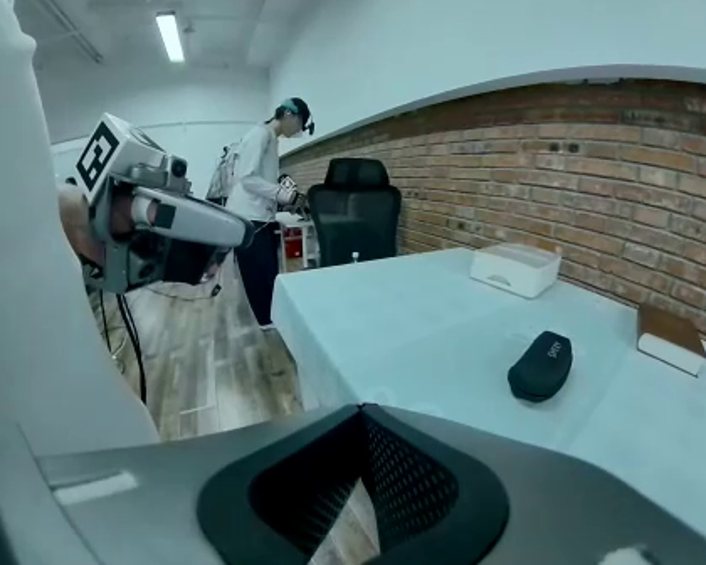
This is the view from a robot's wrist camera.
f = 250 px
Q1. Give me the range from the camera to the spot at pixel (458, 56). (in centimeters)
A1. 78.1 cm

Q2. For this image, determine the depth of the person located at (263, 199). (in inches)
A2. 60.7 in

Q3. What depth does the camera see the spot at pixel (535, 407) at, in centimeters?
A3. 27.4 cm

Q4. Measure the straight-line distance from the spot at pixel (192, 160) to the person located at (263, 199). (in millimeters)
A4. 3348 mm

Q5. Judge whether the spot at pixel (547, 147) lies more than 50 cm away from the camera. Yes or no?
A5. yes

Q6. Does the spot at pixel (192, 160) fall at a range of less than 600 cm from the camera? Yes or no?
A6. yes

